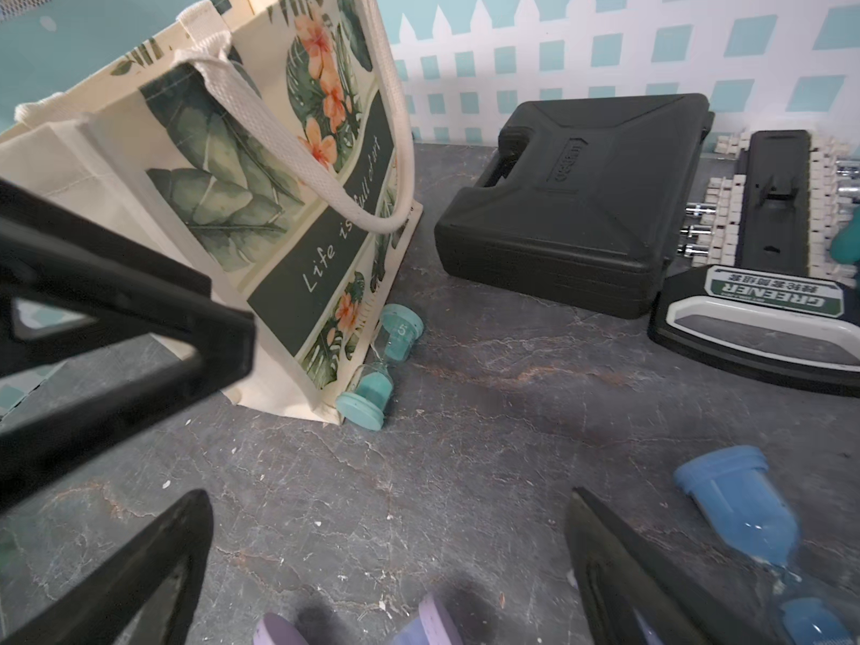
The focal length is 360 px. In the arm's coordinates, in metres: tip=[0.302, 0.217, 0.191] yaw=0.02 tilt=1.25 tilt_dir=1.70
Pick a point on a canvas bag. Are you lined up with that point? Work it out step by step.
Canvas bag: at (134, 149)
Going straight down, the gripper lands at: (481, 614)
Gap right in the picture ≈ -0.109 m
Gap up in the picture ≈ 0.142 m
Picture right, in the arm's axes = (cos(yaw), sin(yaw)) = (cos(0.02), sin(0.02)) = (1.000, 0.020)
Picture up, in the arm's axes = (-sin(yaw), cos(yaw)) = (-0.020, 1.000)
Move = gap right × picture right + gap up × picture up = -0.109 × (1.000, 0.020) + 0.142 × (-0.020, 1.000) = (-0.112, 0.140) m
Goal = tip + move = (0.302, 0.217) + (-0.112, 0.140) = (0.190, 0.357) m
Distance to move = √((-0.112)² + 0.140²) = 0.179 m
Lined up (within 0.02 m)? 0.179 ≥ 0.02, so no
